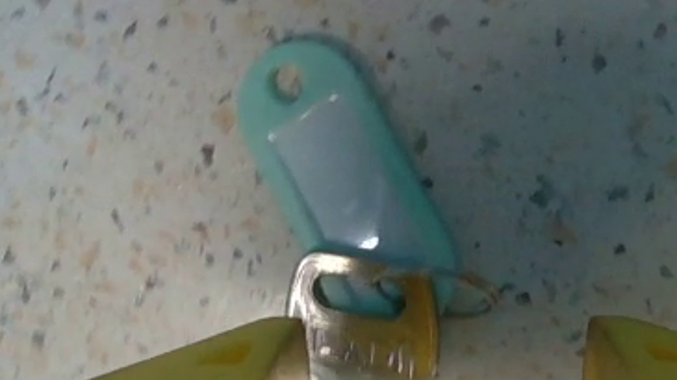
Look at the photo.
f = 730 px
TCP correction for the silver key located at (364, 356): left: 0.012 m, then down: 0.015 m
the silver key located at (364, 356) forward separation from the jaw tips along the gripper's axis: 0.014 m
